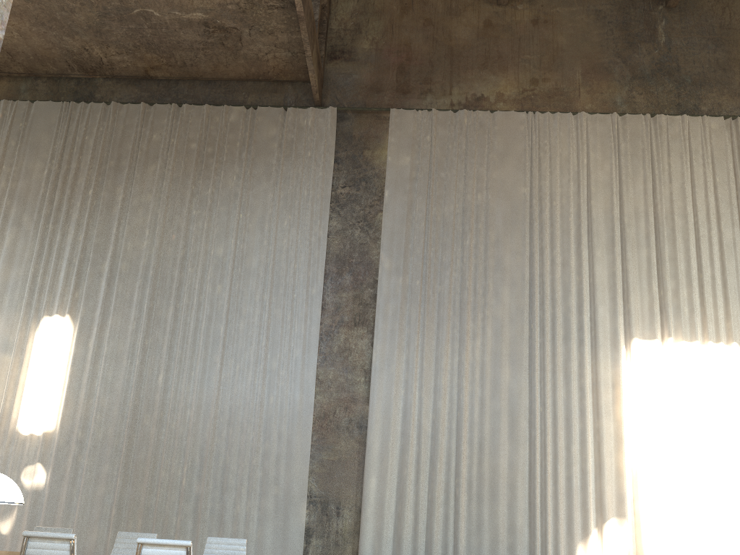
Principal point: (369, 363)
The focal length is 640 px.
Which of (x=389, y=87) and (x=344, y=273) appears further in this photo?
(x=389, y=87)

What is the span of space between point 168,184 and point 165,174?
30 centimetres

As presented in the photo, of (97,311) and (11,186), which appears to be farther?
(11,186)

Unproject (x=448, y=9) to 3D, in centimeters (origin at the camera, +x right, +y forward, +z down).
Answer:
(153, 1236, -688)

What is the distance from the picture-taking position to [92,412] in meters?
10.4

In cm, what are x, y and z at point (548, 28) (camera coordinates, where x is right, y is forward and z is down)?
(342, 1215, -641)

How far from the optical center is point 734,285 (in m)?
10.5

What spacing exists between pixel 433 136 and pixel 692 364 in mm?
5876

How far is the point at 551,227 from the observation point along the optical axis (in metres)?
10.9

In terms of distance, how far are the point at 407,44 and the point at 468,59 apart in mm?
1222

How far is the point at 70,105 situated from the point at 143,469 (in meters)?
7.07

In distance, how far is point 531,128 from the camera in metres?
11.4

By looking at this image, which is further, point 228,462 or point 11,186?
point 11,186

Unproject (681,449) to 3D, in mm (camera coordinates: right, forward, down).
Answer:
(4838, 9876, 1334)

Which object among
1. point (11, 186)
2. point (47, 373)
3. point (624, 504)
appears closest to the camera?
point (624, 504)

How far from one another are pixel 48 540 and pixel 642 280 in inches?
372

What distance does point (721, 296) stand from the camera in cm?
1048

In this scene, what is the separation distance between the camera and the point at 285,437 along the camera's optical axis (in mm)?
10146

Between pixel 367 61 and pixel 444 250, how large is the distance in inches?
168

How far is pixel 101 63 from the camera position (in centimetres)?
1190

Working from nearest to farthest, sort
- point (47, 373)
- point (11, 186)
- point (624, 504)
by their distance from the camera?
point (624, 504), point (47, 373), point (11, 186)

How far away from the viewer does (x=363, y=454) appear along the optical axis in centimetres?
1018

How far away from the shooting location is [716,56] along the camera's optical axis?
466 inches
